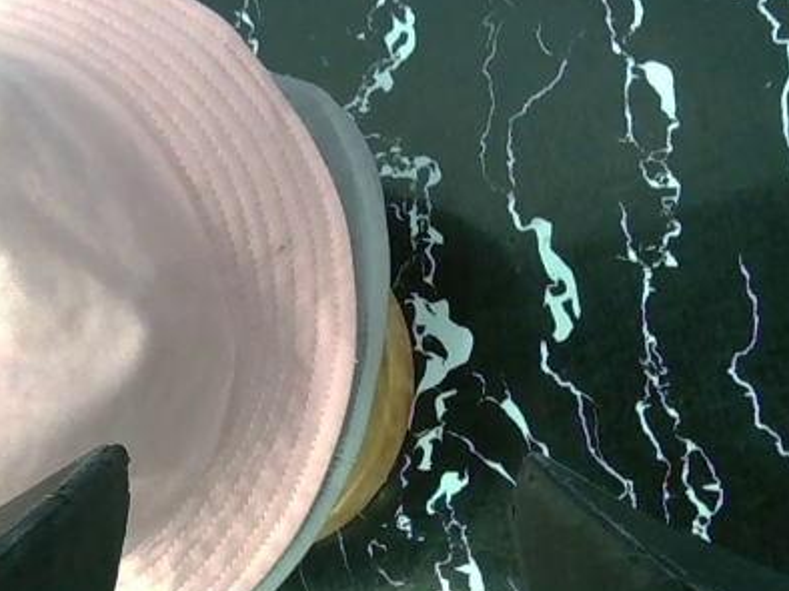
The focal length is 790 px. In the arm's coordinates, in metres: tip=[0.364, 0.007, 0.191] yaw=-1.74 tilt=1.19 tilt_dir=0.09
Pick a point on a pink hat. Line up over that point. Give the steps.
Pink hat: at (15, 231)
Spot straight below the gripper: (566, 516)
Gap right in the image: about -0.059 m
Gap up in the image: about 0.053 m
Image right, in the arm's axes = (cos(yaw), sin(yaw)) = (cos(-1.74), sin(-1.74)) = (-0.168, -0.986)
Image up, in the arm's axes = (-sin(yaw), cos(yaw)) = (0.986, -0.168)
Move = gap right * image right + gap up * image up = -0.059 * (-0.168, -0.986) + 0.053 * (0.986, -0.168) = (0.062, 0.049) m
Target = tip + move = (0.364, 0.007) + (0.062, 0.049) = (0.426, 0.056) m
Length of the move = sqrt(0.062^2 + 0.049^2) = 0.079 m
Already lined up (within 0.02 m)? 0.079 >= 0.02, so no
